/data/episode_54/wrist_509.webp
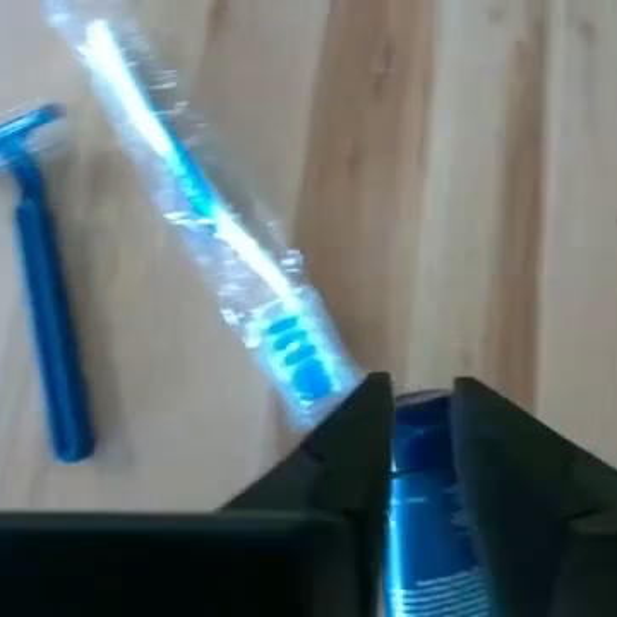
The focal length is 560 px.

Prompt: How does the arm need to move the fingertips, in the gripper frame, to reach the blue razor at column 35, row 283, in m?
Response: Left 0.120 meters, then up 0.003 meters, then forward 0.074 meters

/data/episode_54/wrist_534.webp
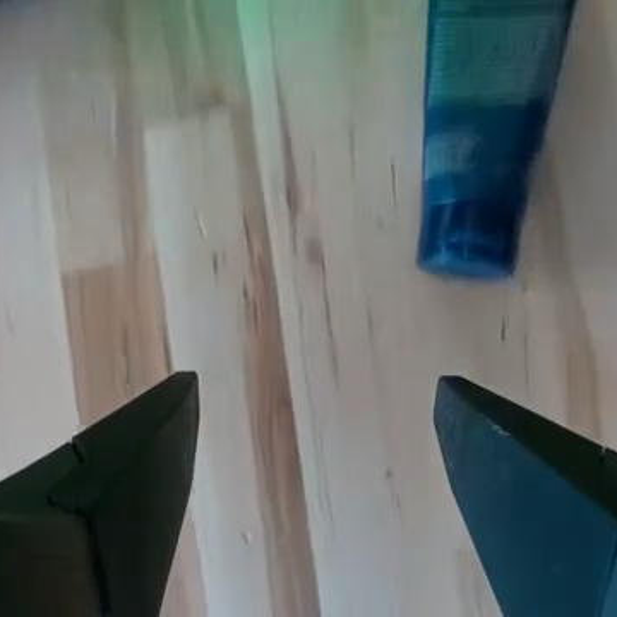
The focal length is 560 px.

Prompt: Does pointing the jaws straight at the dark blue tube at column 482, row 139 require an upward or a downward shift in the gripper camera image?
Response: Up

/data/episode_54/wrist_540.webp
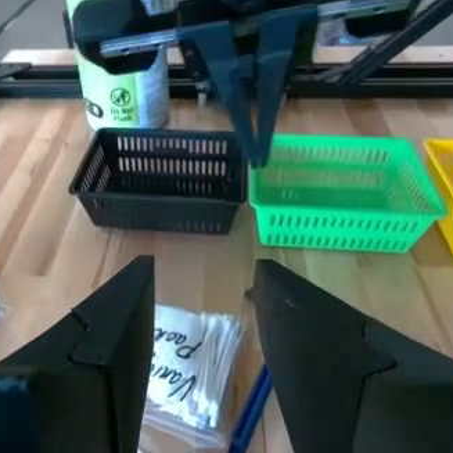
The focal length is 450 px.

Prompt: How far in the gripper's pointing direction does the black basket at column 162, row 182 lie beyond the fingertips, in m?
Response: 0.386 meters

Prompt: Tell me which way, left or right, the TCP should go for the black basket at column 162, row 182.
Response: Left

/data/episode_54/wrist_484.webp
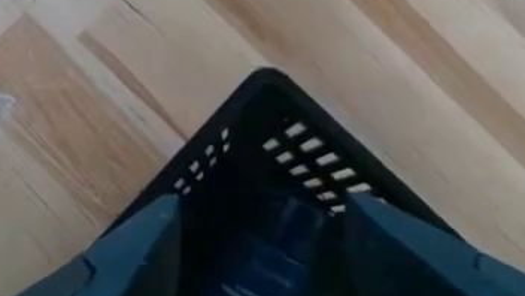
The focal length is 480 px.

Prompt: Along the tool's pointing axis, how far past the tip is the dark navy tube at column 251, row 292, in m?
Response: 0.034 meters

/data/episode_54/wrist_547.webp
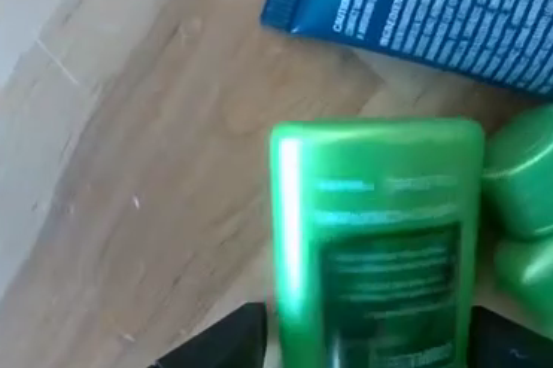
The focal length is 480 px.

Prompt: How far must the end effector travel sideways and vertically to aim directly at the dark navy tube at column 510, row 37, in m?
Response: Right 0.020 meters, then up 0.061 meters

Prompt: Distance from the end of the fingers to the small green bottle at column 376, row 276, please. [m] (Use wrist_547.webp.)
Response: 0.039 meters

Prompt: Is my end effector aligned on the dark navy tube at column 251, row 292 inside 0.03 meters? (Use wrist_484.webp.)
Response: No

